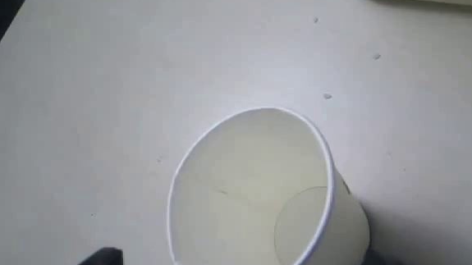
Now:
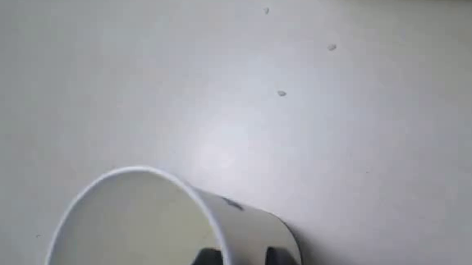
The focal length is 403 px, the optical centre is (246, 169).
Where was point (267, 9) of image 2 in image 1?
[316, 19]
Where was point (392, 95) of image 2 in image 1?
[429, 100]
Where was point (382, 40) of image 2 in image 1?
[420, 52]
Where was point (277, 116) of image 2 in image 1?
[322, 116]
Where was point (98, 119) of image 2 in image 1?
[153, 115]
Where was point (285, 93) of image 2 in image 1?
[330, 97]
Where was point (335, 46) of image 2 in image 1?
[377, 55]
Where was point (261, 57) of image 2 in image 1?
[308, 63]
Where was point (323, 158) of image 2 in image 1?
[364, 154]
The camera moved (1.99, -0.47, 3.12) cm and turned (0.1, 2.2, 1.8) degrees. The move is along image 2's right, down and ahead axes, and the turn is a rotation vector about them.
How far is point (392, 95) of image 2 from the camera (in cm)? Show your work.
Match in image 1: (429, 100)
Lens distortion: small
With the camera's turn undone = (429, 100) rotated by (-0.1, -2.2, -1.8) degrees = (408, 96)
Parallax in x = 408 − 392 = 16 px
Pixels from centre = 408 − 246 = 162 px
Depth = (focal length × move right − pixels from centre × move ahead) ÷ parallax = (403 × 1.99 − 162 × 3.12) ÷ 16 = (801.97 − 505.44) ÷ 16 = 296.53 ÷ 16 = 18.5 cm
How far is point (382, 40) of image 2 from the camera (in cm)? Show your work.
Match in image 1: (420, 52)
Lens distortion: small
With the camera's turn undone = (420, 52) rotated by (-0.1, -2.2, -1.8) degrees = (398, 49)
Parallax in x = 398 − 382 = 16 px
Pixels from centre = 398 − 246 = 152 px
Depth = (focal length × move right − pixels from centre × move ahead) ÷ parallax = (403 × 1.99 − 152 × 3.12) ÷ 16 = (801.97 − 474.24) ÷ 16 = 327.73 ÷ 16 = 20.5 cm
